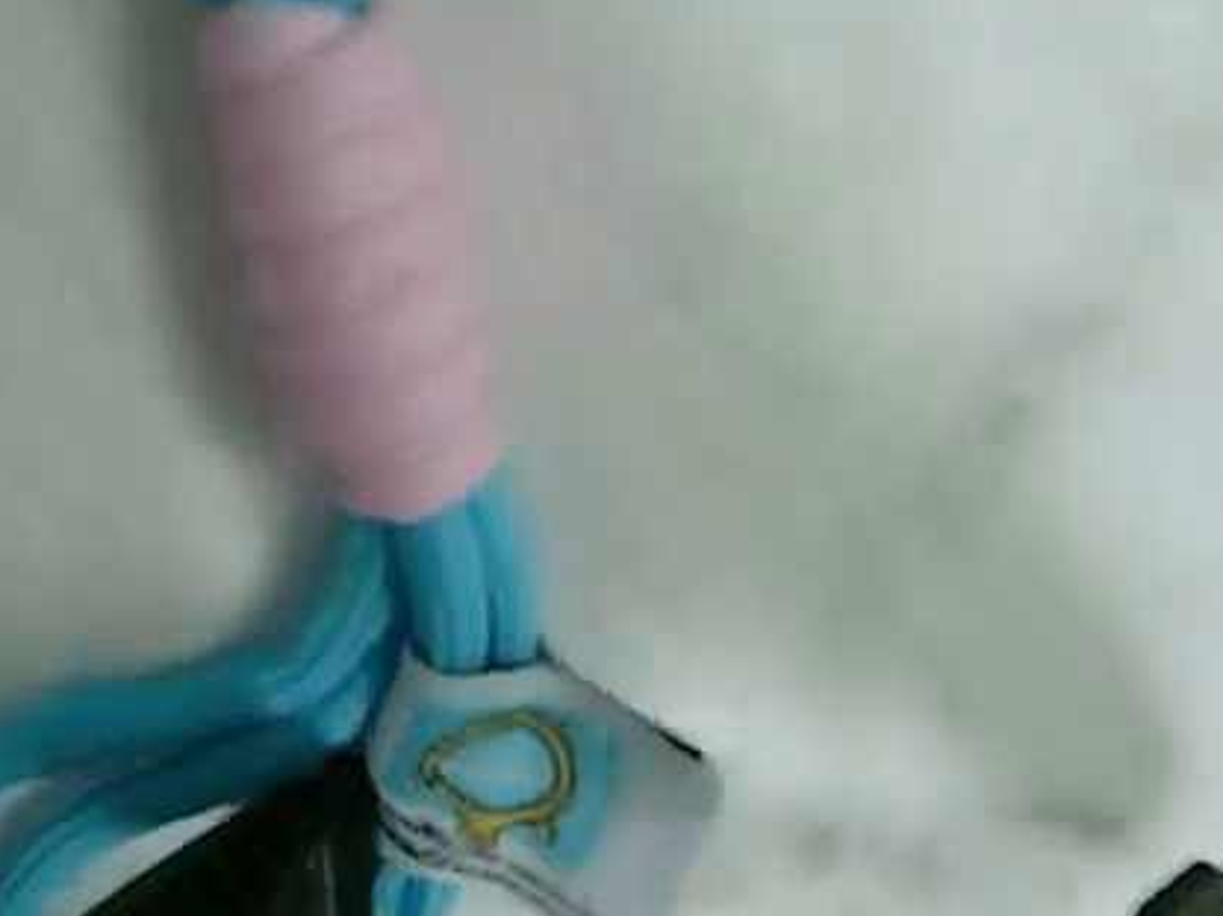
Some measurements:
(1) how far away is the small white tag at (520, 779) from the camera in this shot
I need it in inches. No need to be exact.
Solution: 5 inches
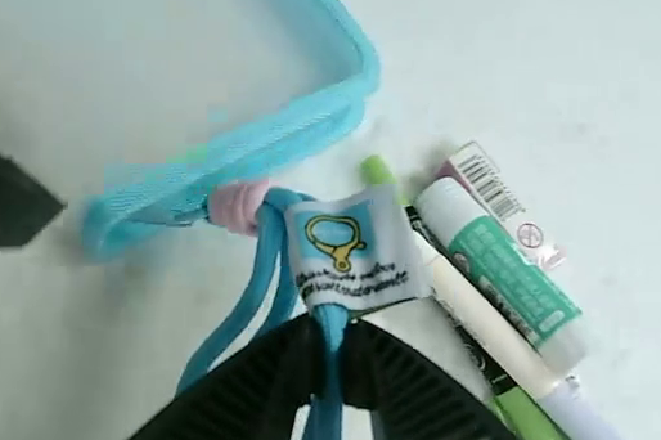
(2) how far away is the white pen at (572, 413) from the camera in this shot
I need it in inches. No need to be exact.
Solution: 8 inches
